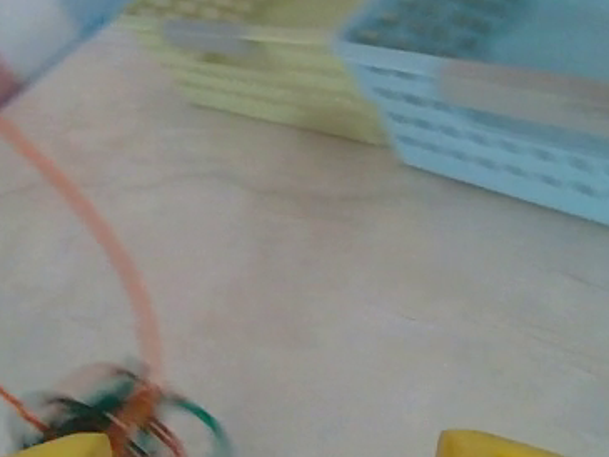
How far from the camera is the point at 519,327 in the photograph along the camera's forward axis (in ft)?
0.862

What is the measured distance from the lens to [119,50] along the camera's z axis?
1.984 ft

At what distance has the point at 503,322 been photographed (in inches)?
10.50

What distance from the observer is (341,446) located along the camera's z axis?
10.15 inches

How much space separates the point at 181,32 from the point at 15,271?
0.195 metres

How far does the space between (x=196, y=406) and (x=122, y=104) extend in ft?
1.016

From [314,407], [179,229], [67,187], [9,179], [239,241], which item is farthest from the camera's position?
[9,179]

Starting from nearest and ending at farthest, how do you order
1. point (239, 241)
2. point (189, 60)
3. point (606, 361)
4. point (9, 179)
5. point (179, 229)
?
point (606, 361) < point (239, 241) < point (179, 229) < point (189, 60) < point (9, 179)

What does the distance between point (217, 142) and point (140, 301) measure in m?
0.127

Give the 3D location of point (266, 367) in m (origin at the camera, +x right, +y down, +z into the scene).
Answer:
(-0.018, 0.063, 0.296)

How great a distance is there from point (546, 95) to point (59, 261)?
31.6 centimetres

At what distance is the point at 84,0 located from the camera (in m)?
0.704

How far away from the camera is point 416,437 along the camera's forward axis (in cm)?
24.9

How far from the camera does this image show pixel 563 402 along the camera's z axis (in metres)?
0.237

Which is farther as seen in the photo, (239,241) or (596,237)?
(239,241)

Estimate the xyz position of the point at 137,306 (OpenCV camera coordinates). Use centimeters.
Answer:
(-9.2, 4.3, 35.7)

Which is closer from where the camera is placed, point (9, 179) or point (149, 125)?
point (149, 125)

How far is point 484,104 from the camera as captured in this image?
240 mm

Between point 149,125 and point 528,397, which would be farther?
point 149,125

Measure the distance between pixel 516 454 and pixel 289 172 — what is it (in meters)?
0.308

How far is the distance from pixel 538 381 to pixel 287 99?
0.695 ft

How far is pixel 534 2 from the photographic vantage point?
38.9 cm

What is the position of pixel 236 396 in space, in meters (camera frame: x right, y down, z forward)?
(-0.031, 0.075, 0.292)
